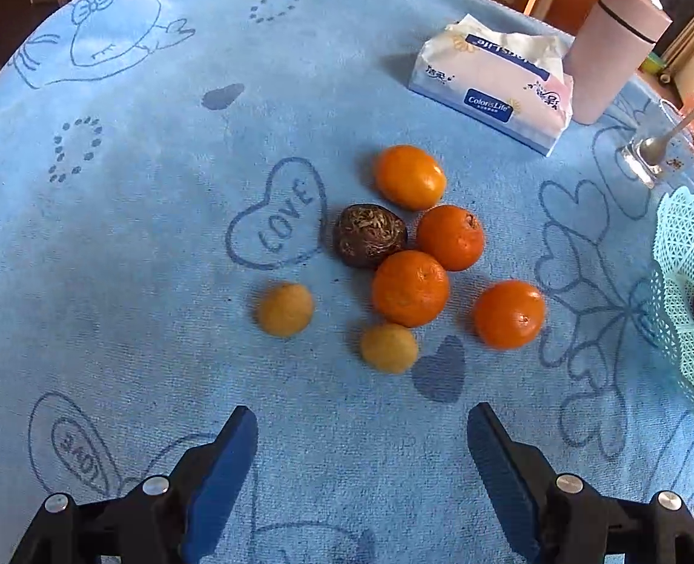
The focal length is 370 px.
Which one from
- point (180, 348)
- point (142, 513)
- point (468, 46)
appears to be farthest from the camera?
point (468, 46)

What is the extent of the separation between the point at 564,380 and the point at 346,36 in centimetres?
34.0

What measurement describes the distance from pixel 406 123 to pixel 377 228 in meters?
0.111

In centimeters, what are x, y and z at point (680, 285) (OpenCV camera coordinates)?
(29.5, -0.5, 23.2)

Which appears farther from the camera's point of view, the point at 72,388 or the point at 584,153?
the point at 584,153

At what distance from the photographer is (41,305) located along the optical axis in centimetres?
17.8

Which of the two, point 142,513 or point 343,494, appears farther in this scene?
point 343,494

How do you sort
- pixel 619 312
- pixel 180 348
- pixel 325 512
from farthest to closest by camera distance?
pixel 619 312, pixel 180 348, pixel 325 512

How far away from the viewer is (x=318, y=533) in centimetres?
15.2

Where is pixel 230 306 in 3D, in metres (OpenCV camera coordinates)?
(-0.063, 0.013, 0.193)

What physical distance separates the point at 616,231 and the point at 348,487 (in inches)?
10.78

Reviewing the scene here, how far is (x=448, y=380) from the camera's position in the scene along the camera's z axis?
18.9cm

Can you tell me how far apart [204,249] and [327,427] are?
0.121 m

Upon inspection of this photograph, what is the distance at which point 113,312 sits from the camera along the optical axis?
0.184 m

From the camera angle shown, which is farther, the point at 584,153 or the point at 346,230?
the point at 584,153

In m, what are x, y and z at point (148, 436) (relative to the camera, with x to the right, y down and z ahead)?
(-0.104, 0.077, 0.161)

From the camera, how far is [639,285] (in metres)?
0.228

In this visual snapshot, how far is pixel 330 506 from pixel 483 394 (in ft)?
0.330

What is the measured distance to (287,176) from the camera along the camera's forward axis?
22.9 centimetres

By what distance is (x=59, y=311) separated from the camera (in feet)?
0.587

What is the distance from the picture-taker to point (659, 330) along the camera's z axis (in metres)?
0.177

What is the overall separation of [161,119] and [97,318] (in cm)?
15.7

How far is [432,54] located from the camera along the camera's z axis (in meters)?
0.244
